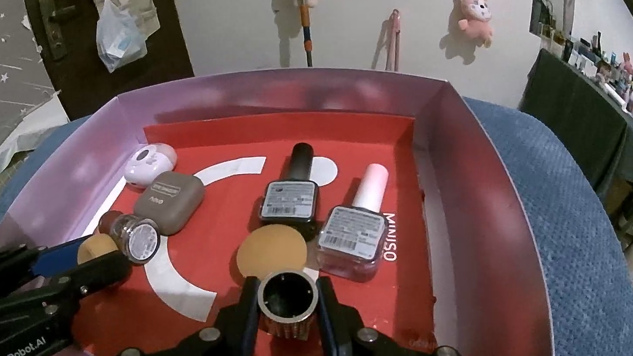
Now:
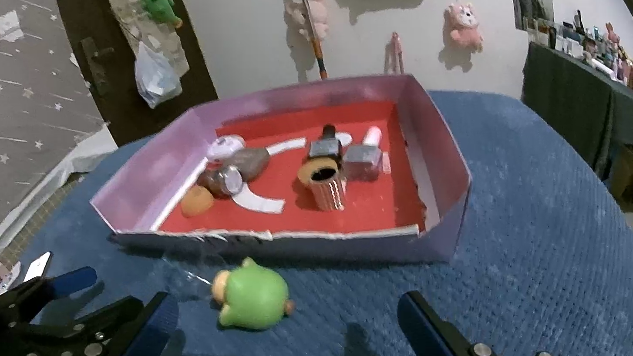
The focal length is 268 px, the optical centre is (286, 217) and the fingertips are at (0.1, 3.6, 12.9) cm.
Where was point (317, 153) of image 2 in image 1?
[275, 213]
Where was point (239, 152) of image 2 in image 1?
[161, 179]
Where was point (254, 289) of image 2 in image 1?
out of view
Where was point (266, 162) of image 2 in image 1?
[198, 201]
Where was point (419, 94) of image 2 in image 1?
[457, 112]
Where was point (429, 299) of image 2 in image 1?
out of view
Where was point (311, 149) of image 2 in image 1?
[266, 198]
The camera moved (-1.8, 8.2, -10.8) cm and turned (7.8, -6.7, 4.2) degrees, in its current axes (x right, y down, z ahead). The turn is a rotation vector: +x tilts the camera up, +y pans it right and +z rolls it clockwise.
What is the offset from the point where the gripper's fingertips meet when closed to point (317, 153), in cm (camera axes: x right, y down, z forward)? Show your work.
Match in image 1: (275, 213)
Lens distortion: small
Corrected for the turn = (275, 213) rotated by (-7.8, 6.7, -4.2) degrees = (308, 249)
Parallax in y = 249 - 153 = 96 px
Pixels from centre = 249 - 217 = 32 px
Depth = (focal length × move down - pixels from centre × move ahead) / parallax = (268 × 8.2 - 32 × (-10.8)) / 96 = (2197.6 - (-345.6)) / 96 = 2543.2 / 96 = 26.5 cm
Right of the camera = (x - centre x) × depth / focal length = (317 - 286) × 26.5 / 268 = 3.1 cm
Down from the camera = (y - centre y) × depth / focal length = (153 - 217) × 26.5 / 268 = -6.3 cm
From the fingertips = (right, down, depth) - fingertips = (3.1, -6.3, 26.5) - (0.1, 3.6, 12.9) = (3.0, -9.9, 13.6) cm
Would the fingertips close on that exact spot? no
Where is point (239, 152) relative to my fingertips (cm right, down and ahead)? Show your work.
Match in image 1: (161, 179)
Lens distortion: small
Corrected for the turn = (161, 179) rotated by (-7.8, 6.7, -4.2) degrees = (197, 224)
Parallax in y = 224 - 152 = 72 px
Pixels from centre = 224 - 217 = 7 px
Depth = (focal length × move down - pixels from centre × move ahead) / parallax = (268 × 8.2 - 7 × (-10.8)) / 72 = (2197.6 - (-75.6)) / 72 = 2273.2 / 72 = 31.6 cm
Right of the camera ≈ -5.8 cm
Down from the camera ≈ -8.0 cm
From the fingertips = (right, down, depth) - fingertips = (-5.8, -8.0, 31.6) - (0.1, 3.6, 12.9) = (-5.9, -11.6, 18.7) cm
Would the fingertips close on that exact spot? no
